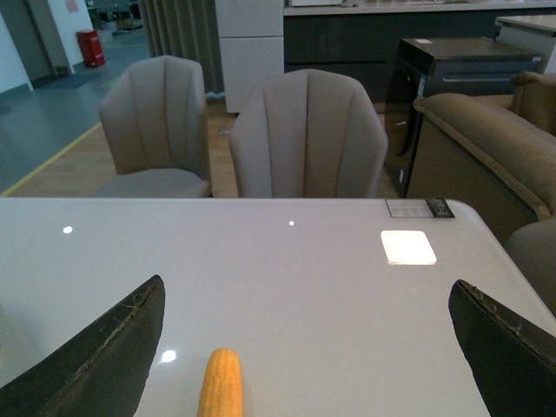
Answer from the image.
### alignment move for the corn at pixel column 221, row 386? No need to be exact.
Left: 7 centimeters, then down: 27 centimeters

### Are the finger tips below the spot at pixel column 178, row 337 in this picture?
No

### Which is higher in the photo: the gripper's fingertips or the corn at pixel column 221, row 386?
The gripper's fingertips

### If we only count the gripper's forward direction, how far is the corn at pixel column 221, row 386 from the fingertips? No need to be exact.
15 centimeters

